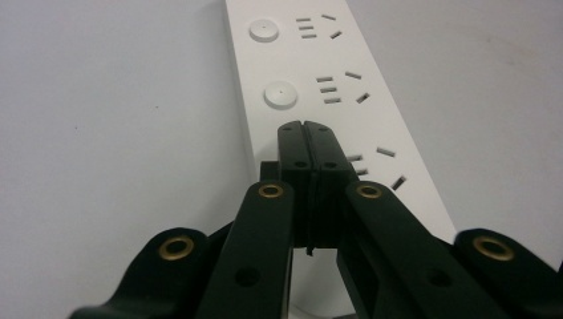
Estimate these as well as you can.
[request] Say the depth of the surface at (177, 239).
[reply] 63 millimetres.
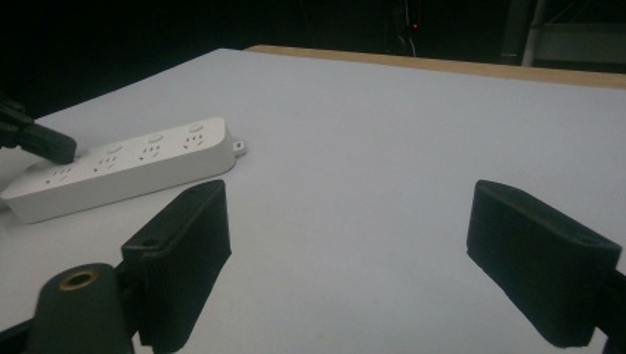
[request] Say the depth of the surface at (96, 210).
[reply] 288 millimetres.
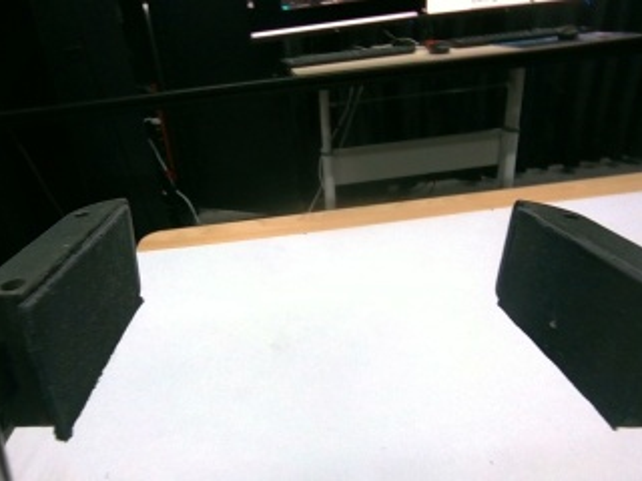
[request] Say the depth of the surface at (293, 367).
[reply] 292 millimetres.
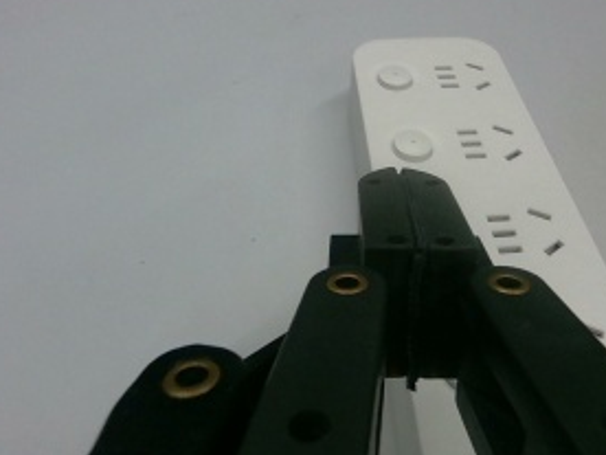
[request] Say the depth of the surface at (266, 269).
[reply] 185 millimetres.
